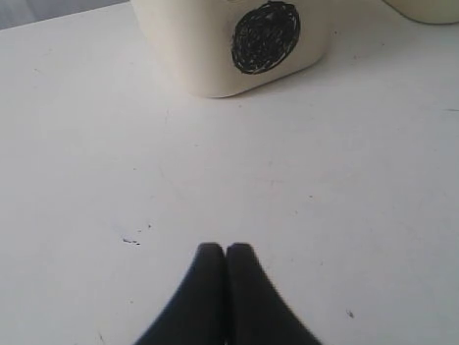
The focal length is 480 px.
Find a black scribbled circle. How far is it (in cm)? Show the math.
Pixel: (266, 33)
Endpoints: (235, 66), (294, 7)
Size in the image = √((294 − 235)² + (66 − 7)²) = 83 px
True size ≈ 7.2 cm
Depth = focal length × true size ÷ size in the image = 480 × 7.2 ÷ 83 = 41.6 cm
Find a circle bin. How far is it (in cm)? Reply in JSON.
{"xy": [229, 32], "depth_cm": 41.4}
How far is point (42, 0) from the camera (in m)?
0.740
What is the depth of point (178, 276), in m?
0.311
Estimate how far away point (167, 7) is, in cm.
39.9
